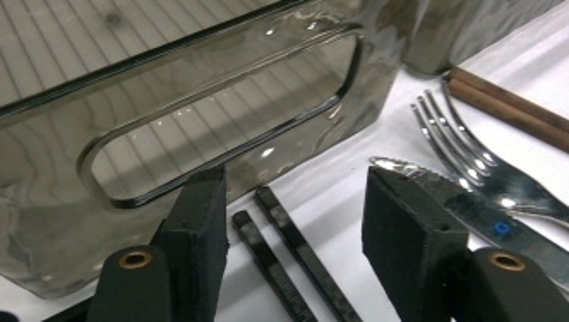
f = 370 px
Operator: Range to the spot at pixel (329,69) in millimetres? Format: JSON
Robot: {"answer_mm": 114}
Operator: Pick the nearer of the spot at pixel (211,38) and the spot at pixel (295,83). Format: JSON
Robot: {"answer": "spot at pixel (211,38)"}
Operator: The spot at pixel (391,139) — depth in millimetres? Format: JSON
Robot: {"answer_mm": 164}
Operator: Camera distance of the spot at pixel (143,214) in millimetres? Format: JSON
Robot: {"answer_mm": 108}
